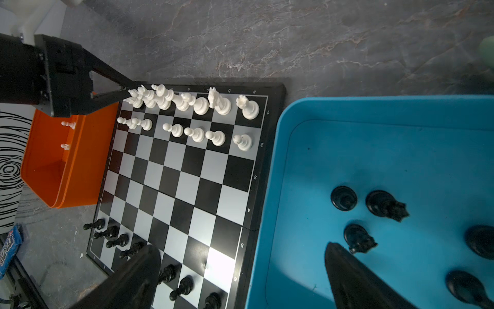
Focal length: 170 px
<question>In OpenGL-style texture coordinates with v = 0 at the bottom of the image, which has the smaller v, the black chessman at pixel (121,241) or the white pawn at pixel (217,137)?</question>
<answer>The black chessman</answer>
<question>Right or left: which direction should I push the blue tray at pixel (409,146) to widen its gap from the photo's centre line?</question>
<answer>Right</answer>
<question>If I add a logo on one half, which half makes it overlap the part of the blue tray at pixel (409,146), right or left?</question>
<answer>Right</answer>
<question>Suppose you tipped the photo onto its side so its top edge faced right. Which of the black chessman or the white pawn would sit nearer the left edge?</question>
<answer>The black chessman</answer>
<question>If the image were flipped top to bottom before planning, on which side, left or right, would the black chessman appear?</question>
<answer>Left</answer>
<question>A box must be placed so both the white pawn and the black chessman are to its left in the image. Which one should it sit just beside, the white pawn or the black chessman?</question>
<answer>The white pawn</answer>
